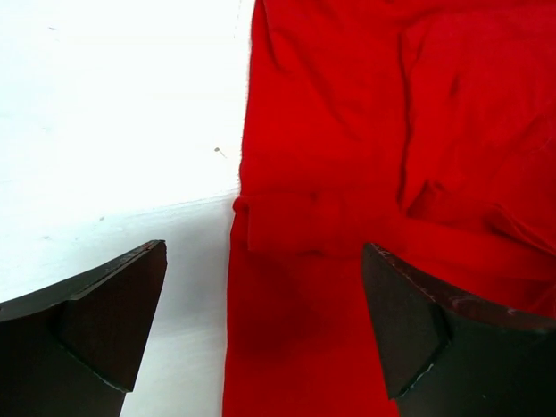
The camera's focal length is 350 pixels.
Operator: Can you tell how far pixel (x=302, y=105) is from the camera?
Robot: ~0.229 metres
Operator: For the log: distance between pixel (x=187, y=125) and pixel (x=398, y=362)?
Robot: ~0.185 metres
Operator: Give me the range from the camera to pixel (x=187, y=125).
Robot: ~0.228 metres
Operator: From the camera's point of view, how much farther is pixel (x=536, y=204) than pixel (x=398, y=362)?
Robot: ~0.150 metres
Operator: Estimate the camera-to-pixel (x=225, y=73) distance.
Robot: ~0.228 metres
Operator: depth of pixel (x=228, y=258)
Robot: ~0.238 metres
